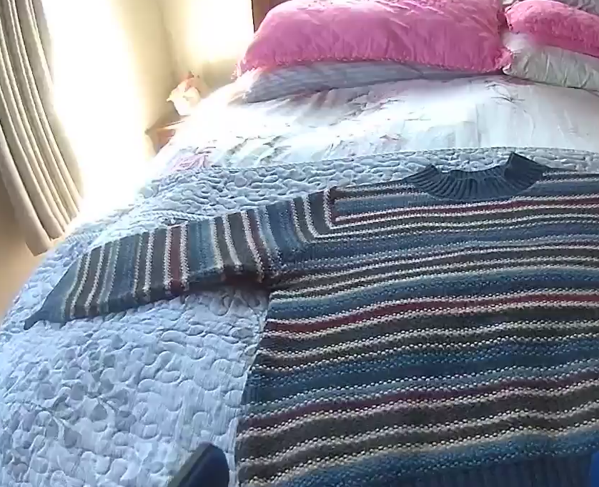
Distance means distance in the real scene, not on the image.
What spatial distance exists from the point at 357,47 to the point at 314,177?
0.508 metres

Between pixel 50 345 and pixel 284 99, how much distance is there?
31.83 inches

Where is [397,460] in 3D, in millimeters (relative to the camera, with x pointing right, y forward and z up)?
(65, 277, -153)

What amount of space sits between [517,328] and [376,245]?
8.45 inches

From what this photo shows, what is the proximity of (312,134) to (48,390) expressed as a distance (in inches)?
25.43

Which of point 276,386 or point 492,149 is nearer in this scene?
point 276,386

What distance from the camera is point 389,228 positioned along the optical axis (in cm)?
55.3

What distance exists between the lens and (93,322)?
1.662ft

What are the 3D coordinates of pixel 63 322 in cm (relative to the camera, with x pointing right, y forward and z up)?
(-32.3, 52.4, -8.5)

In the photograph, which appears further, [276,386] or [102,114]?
[102,114]

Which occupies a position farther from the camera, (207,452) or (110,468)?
(110,468)

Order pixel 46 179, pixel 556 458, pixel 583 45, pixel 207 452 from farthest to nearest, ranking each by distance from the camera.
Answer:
pixel 46 179 → pixel 583 45 → pixel 556 458 → pixel 207 452

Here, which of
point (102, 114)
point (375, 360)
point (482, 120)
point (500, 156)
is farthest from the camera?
point (102, 114)

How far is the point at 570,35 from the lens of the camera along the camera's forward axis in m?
0.857

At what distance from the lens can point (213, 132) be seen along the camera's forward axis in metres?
0.951

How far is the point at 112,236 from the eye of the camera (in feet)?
2.167

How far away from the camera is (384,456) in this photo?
28.3cm

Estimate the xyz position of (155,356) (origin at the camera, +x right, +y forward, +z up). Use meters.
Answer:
(-0.157, 0.439, -0.111)

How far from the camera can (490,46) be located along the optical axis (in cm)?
96.3

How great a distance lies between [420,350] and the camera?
36.5 centimetres

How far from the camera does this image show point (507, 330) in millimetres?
354

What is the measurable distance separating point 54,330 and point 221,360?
266 millimetres

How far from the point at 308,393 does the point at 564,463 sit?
0.701 ft
